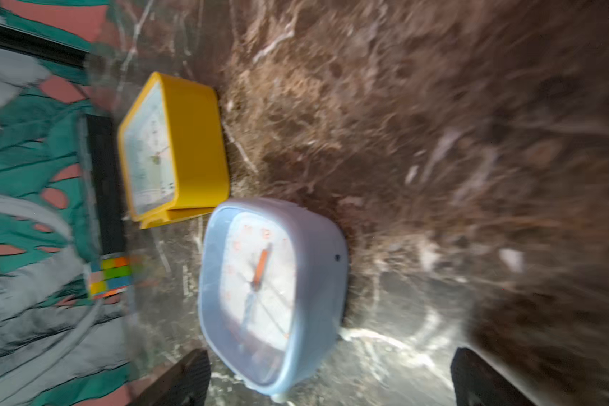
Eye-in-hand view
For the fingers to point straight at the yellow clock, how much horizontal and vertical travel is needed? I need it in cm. 11.6 to the left, 4.9 up
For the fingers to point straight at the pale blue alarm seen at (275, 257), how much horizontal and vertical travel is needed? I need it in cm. 3.1 to the left, 1.1 up
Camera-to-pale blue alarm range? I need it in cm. 13.5
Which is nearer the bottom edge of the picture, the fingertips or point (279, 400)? point (279, 400)
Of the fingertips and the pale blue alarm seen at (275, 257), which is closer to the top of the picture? the pale blue alarm seen at (275, 257)
